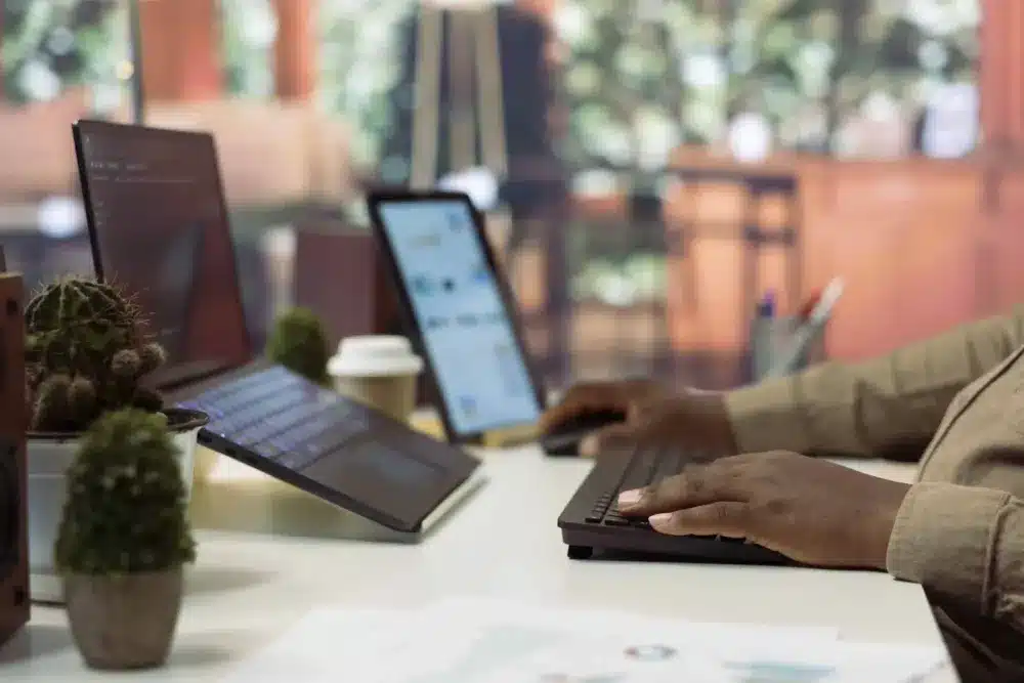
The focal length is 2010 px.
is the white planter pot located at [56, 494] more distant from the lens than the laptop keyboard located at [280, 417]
No.
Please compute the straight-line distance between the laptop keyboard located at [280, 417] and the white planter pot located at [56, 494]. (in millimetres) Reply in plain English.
The real-world distance between the laptop keyboard located at [280, 417] and the white planter pot located at [56, 494] is approximately 345 mm.
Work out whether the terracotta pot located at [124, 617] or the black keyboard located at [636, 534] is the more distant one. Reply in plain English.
Of the terracotta pot located at [124, 617] and the black keyboard located at [636, 534], the camera is farther from the black keyboard.
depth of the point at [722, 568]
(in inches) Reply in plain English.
The point at [722, 568] has a depth from the camera of 54.8 in.
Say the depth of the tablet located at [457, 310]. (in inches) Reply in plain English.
Measured from the camera, the tablet located at [457, 310] is 80.7 in away.
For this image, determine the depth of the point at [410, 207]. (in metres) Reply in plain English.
The point at [410, 207] appears at a camera distance of 2.048 m.
